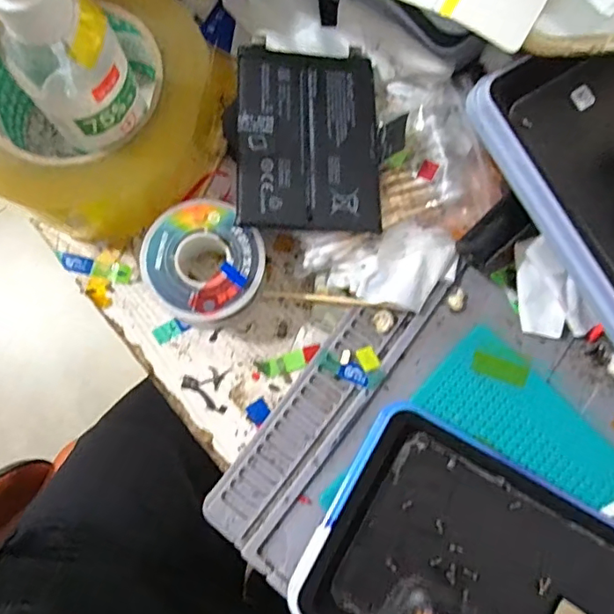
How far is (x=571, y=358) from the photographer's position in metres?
0.26

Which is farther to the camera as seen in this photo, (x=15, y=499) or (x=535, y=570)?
(x=15, y=499)

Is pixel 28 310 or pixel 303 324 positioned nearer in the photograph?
pixel 303 324

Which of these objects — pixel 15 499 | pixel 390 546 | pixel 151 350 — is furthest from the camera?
pixel 15 499

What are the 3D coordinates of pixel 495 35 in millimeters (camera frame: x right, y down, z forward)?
(70, -101, 197)

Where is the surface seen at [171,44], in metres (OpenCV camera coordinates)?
(-0.061, -0.118, 0.233)

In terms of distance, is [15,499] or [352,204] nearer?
[352,204]

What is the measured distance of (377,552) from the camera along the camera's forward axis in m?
0.23

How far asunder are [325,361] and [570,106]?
154mm

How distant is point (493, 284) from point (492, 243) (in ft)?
0.10

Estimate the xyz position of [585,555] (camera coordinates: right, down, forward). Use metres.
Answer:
(0.113, 0.101, 0.228)

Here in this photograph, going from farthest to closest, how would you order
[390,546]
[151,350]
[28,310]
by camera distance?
[28,310] → [151,350] → [390,546]

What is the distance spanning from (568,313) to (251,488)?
16.6cm

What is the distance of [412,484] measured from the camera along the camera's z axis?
9.10 inches

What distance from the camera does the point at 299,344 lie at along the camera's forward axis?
0.839ft

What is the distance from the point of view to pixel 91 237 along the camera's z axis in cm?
26.3

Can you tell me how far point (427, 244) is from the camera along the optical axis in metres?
0.25

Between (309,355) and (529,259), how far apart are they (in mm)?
111

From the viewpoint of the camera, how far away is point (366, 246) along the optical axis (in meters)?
0.25

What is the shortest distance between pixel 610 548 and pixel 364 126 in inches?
8.14

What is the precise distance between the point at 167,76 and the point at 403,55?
0.11 meters

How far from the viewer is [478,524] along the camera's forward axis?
22.9cm

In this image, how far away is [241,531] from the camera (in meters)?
0.24
